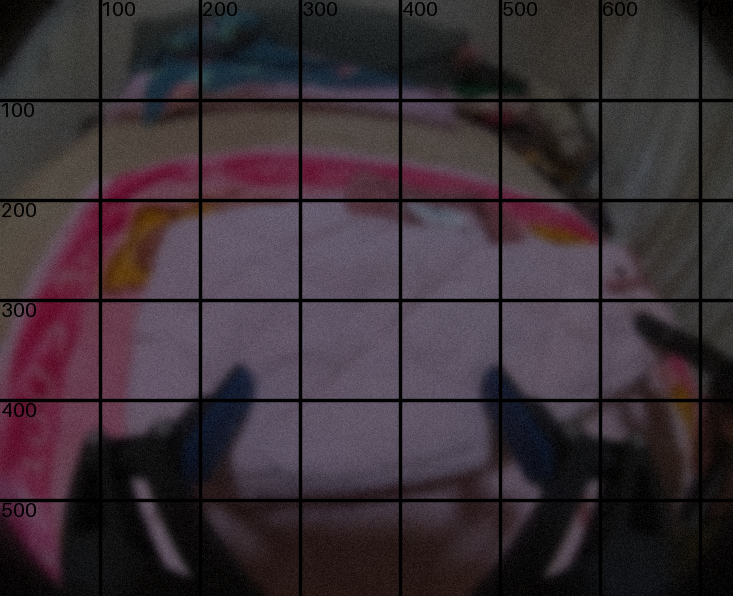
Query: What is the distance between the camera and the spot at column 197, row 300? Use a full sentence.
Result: From the viewpoint of this photo, the spot at column 197, row 300 is 5.3 inches away.
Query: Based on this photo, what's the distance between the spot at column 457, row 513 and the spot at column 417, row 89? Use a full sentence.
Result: The 3D distance between the spot at column 457, row 513 and the spot at column 417, row 89 comes to 49.5 inches.
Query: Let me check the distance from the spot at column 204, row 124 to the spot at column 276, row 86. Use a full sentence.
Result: In the real scene, the spot at column 204, row 124 and the spot at column 276, row 86 are separated by 11.1 inches, point to point.
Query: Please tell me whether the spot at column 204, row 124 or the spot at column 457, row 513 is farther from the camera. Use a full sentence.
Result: Between the spot at column 204, row 124 and the spot at column 457, row 513, the more distant from the lens is the spot at column 204, row 124.
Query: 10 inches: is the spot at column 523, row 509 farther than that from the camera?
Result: no
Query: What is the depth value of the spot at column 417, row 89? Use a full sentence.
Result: Relative to the camera, the spot at column 417, row 89 sits at a depth of 36.5 inches.
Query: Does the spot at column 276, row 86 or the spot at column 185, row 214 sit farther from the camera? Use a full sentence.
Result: Between the spot at column 276, row 86 and the spot at column 185, row 214, the more distant from the lens is the spot at column 276, row 86.
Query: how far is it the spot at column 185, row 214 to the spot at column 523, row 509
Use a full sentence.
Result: A straight line from the spot at column 185, row 214 to the spot at column 523, row 509 would be 17.0 inches long.
